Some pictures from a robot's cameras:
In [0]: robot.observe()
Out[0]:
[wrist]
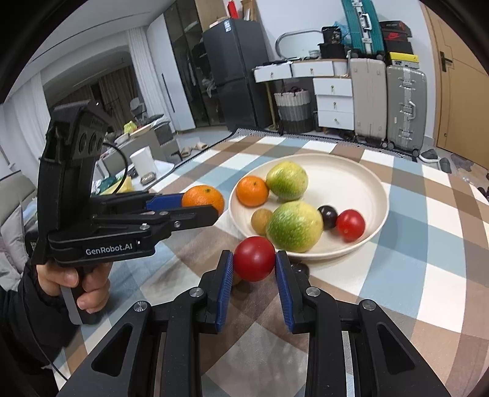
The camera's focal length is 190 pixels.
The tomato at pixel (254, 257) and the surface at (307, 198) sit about 6.0 in from each other.
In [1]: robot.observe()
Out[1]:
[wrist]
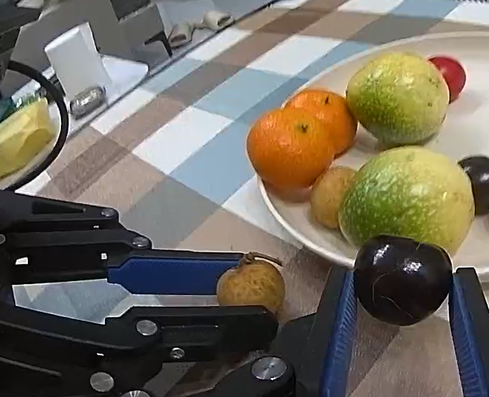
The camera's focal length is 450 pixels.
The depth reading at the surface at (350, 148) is 9.7 in.
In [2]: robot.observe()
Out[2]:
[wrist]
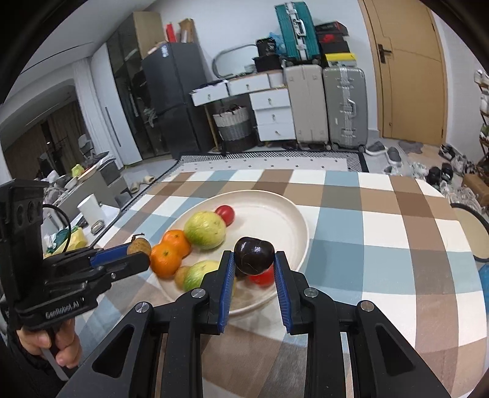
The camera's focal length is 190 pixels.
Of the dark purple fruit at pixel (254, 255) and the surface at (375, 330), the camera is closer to the surface at (375, 330).
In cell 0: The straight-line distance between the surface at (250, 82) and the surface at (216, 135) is 36.3 in.
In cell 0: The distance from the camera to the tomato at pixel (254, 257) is 4.5 in.
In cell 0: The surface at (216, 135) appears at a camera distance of 93.1 in.
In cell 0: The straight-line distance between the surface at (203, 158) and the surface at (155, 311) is 16.9 in.
